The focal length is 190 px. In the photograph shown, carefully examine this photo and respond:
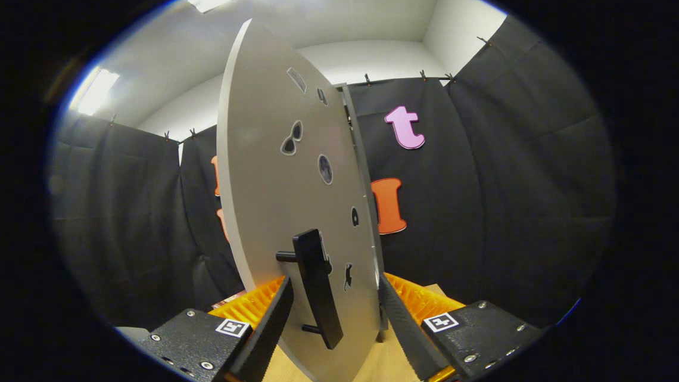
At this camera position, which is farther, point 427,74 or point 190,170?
point 427,74

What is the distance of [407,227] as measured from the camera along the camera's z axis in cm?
104.3

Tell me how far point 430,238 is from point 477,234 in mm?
344

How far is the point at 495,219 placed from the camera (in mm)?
876

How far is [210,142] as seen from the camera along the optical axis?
1.051 meters

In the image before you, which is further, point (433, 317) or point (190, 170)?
point (190, 170)

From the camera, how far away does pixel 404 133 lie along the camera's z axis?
1074 millimetres

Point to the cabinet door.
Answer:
(281,183)

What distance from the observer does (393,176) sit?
1.064 m

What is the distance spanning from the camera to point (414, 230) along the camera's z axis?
1036mm

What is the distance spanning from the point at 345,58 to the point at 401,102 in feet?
2.587

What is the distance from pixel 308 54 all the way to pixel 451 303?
2030 mm

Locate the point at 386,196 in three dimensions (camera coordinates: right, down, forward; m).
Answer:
(0.263, 0.033, 1.063)

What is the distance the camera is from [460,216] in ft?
3.293

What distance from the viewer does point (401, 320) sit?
86mm

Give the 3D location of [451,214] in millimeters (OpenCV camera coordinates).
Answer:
(660, 152, 1013)

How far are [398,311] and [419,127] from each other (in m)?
1.197
